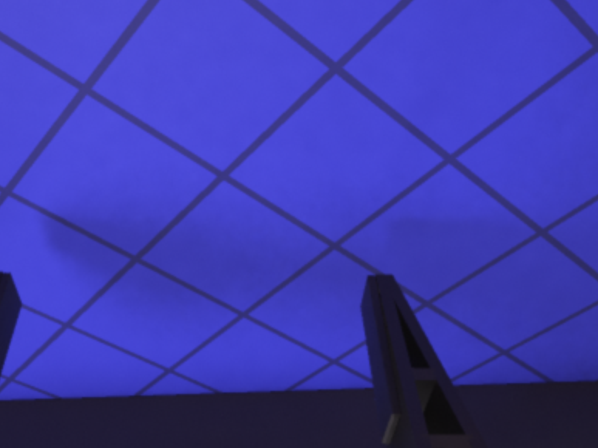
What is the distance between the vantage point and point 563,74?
12.9 centimetres

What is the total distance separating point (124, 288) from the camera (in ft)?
0.536

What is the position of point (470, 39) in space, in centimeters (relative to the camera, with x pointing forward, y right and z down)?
(12.2, 3.1, -3.4)

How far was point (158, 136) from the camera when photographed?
0.432ft

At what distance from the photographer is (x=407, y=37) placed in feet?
0.396

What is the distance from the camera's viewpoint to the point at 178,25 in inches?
4.53

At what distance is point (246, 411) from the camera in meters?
0.195

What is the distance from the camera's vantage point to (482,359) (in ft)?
0.639

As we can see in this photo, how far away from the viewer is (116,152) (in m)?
0.134

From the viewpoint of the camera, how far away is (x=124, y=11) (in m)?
0.112

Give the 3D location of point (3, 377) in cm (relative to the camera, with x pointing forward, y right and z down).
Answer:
(18.8, -8.9, 4.6)
